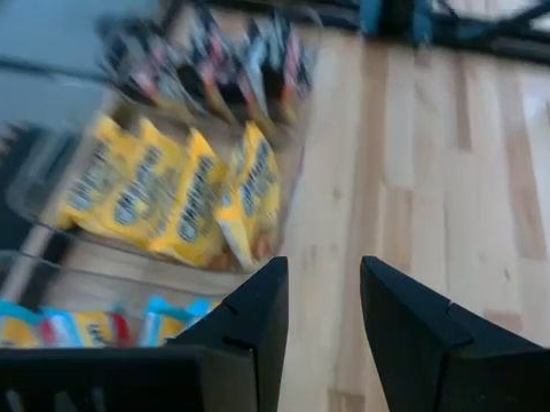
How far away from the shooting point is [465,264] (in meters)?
0.45

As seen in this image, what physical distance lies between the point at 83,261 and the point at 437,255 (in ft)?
1.38

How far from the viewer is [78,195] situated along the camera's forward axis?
1.331 feet

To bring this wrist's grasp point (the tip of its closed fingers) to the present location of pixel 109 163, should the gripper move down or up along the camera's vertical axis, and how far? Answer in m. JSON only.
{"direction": "up", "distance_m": 0.068}

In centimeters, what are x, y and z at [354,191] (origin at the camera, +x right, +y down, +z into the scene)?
(10.6, -1.9, 49.1)

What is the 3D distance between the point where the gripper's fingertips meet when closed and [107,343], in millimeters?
276

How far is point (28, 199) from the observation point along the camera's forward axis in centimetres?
37.5

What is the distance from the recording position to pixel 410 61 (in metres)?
0.61

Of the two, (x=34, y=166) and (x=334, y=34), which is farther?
(x=334, y=34)

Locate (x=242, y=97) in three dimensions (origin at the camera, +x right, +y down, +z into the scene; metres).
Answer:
(-0.038, -0.129, 0.445)

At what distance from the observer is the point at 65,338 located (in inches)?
11.88

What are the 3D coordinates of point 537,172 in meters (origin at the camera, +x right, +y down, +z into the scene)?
(0.381, -0.049, 0.517)

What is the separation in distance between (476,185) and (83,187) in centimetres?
49.6

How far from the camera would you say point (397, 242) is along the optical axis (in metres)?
0.46

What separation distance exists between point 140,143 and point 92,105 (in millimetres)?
86

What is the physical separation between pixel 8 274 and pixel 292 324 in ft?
0.98

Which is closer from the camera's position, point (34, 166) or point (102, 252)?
point (34, 166)

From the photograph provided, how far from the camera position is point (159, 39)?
0.49 meters

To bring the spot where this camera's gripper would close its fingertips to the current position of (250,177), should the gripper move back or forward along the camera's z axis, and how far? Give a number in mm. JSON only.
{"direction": "forward", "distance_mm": 257}

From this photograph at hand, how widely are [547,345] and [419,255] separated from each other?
0.17 m

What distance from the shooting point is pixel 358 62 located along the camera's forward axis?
60.5cm

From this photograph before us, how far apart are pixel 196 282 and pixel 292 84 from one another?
0.25 meters

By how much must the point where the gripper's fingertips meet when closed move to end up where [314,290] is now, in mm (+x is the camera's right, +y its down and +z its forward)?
(31, 77, 317)

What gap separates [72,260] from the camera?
1.418ft

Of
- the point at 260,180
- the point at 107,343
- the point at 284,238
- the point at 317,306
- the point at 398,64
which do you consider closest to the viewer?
the point at 107,343

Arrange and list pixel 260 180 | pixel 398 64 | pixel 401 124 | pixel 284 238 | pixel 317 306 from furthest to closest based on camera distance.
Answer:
pixel 398 64, pixel 401 124, pixel 284 238, pixel 317 306, pixel 260 180
